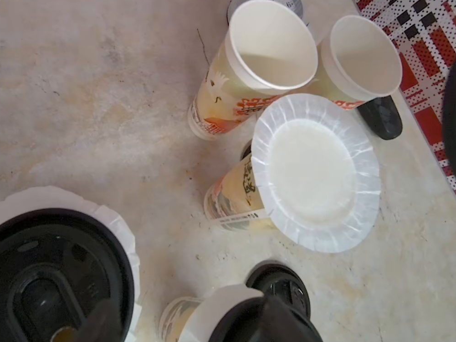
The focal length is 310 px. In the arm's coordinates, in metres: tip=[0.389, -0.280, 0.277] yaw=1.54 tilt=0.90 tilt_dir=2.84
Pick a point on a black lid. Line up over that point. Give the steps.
Black lid: at (33, 279)
Going straight down, the gripper lands at: (139, 297)
Gap right in the picture ≈ -0.054 m
Gap up in the picture ≈ 0.009 m
Picture right, in the arm's axes = (cos(yaw), sin(yaw)) = (cos(1.54), sin(1.54)) = (0.031, 1.000)
Picture up, in the arm's axes = (-sin(yaw), cos(yaw)) = (-1.000, 0.031)
Move = gap right × picture right + gap up × picture up = -0.054 × (0.031, 1.000) + 0.009 × (-1.000, 0.031) = (-0.011, -0.054) m
Target = tip + move = (0.389, -0.280) + (-0.011, -0.054) = (0.378, -0.334) m
Distance to move = √((-0.011)² + (-0.054)²) = 0.055 m
Lined up to begin with (within 0.02 m)? 0.055 ≥ 0.02, so no
